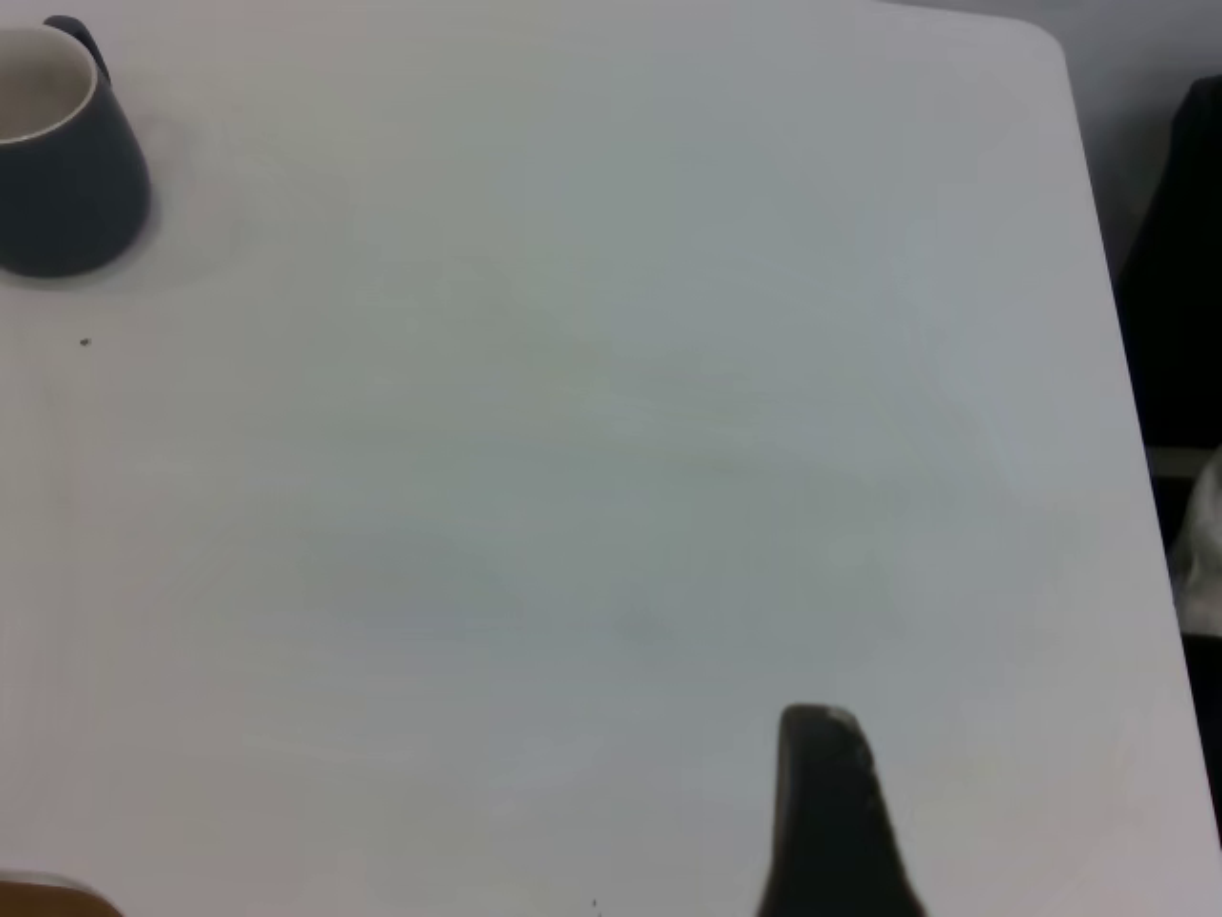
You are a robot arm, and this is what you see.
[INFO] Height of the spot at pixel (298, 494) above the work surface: 0.0 cm
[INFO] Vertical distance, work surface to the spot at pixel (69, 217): 3.9 cm
